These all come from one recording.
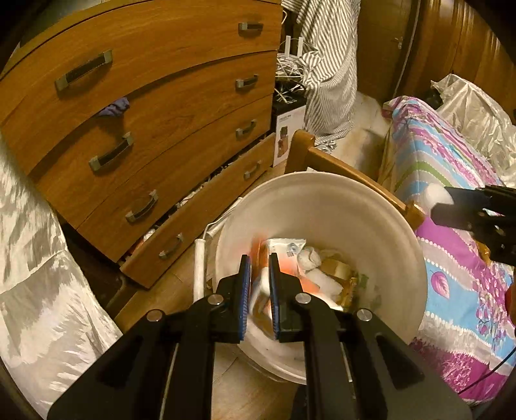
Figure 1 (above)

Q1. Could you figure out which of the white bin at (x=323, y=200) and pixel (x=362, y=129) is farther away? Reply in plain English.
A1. My answer is pixel (x=362, y=129).

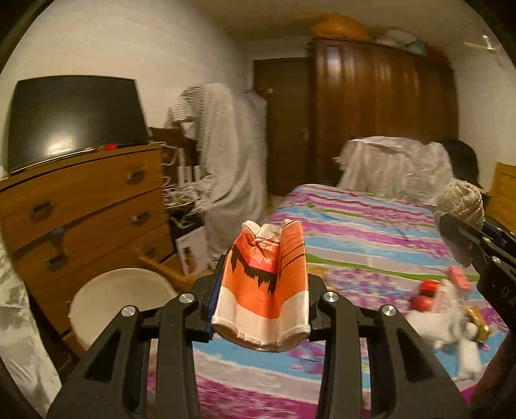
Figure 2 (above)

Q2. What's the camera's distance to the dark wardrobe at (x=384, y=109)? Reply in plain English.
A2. 1.541 m.

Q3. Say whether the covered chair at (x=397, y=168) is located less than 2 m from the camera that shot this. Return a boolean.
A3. true

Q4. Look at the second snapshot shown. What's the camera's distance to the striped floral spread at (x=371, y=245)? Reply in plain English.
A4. Roughly 0.551 m.

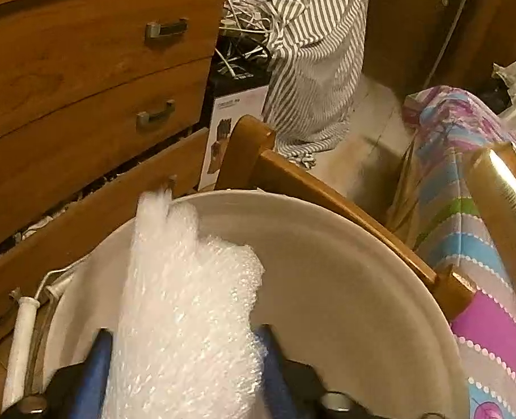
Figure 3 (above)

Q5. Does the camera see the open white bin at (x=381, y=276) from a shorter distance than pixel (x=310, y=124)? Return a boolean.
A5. true

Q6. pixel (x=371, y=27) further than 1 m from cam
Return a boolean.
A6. true

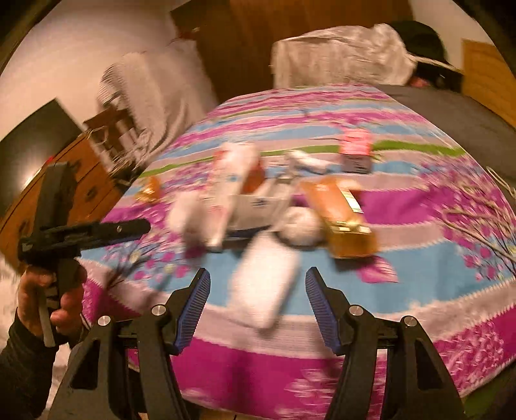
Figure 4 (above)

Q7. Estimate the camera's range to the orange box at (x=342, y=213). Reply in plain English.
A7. Its depth is about 0.182 m.

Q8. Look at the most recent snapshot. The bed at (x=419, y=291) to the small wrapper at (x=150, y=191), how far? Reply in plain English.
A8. 0.481 m

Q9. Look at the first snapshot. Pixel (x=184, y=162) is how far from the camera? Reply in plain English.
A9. The depth is 0.468 m.

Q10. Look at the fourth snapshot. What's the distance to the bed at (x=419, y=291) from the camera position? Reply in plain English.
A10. Roughly 0.137 m.

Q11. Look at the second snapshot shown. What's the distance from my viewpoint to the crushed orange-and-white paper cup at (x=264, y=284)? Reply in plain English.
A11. The depth is 0.094 m.

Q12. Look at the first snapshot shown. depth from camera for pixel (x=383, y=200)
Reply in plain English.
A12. Around 0.206 m.

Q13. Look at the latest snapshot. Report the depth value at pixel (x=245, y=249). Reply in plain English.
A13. It's 0.224 m away.

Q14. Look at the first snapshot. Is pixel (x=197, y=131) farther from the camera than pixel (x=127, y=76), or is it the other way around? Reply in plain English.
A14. The more distant is pixel (x=197, y=131).

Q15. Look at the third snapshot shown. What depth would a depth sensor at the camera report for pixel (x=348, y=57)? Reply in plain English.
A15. Close to 1.237 m.

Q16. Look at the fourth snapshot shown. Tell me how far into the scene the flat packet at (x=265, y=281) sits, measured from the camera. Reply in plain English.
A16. Estimated at 0.168 m.

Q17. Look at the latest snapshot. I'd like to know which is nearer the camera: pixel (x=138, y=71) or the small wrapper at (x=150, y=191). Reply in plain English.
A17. Closer: the small wrapper at (x=150, y=191)

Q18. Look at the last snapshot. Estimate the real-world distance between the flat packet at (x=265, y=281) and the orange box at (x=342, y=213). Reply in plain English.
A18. Approximately 0.097 m.

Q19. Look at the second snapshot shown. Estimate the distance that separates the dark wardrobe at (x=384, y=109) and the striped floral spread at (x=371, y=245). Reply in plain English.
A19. approx 1.791 m

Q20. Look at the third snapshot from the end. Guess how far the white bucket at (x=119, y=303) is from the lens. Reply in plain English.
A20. 0.334 m, roughly.

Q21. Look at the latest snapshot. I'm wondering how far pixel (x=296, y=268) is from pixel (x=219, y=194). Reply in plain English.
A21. Looks like 0.118 m.

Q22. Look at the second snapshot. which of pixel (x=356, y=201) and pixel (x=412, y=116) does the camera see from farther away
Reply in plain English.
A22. Pixel (x=412, y=116), it's more distant.

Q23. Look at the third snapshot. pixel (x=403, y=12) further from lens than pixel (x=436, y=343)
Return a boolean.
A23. true

